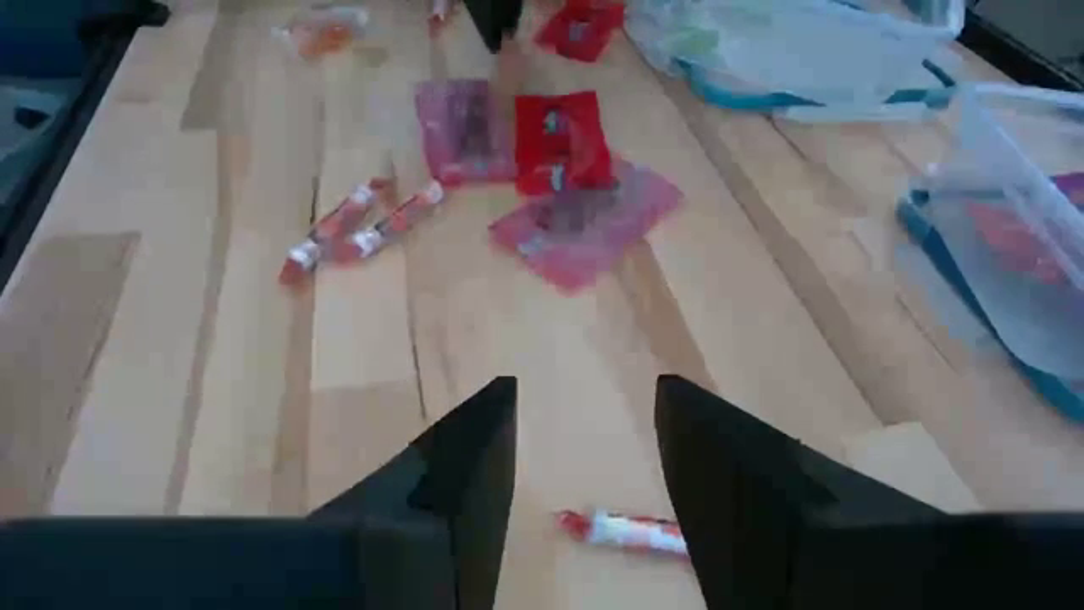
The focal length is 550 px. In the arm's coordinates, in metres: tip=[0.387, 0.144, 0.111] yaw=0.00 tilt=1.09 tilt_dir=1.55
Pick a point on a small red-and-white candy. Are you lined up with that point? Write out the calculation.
Small red-and-white candy: pixel (619, 532)
Going straight down, the gripper lands at: (553, 577)
Offset right in the picture ≈ 0.024 m
Offset up in the picture ≈ 0.014 m
Picture right, in the arm's axes = (cos(yaw), sin(yaw)) = (cos(0.00), sin(0.00)) = (1.000, 0.000)
Picture up, in the arm's axes = (-sin(yaw), cos(yaw)) = (0.000, 1.000)
Move = offset right × picture right + offset up × picture up = 0.024 × (1.000, 0.000) + 0.014 × (0.000, 1.000) = (0.024, 0.014) m
Goal = tip + move = (0.387, 0.144) + (0.024, 0.014) = (0.411, 0.158) m
Length of the move = √(0.024² + 0.014²) = 0.028 m
Lined up (within 0.02 m)? 0.028 ≥ 0.02, so no
